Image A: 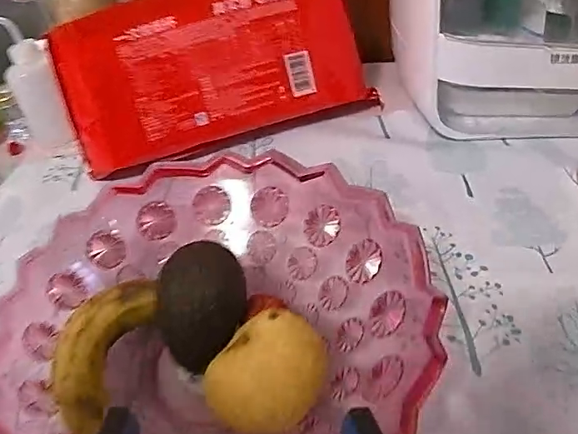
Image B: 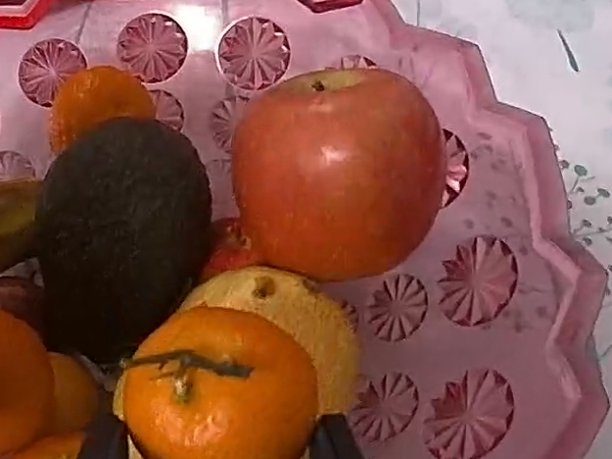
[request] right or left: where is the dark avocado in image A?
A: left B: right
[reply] A: left
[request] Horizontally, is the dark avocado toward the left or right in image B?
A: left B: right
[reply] A: left
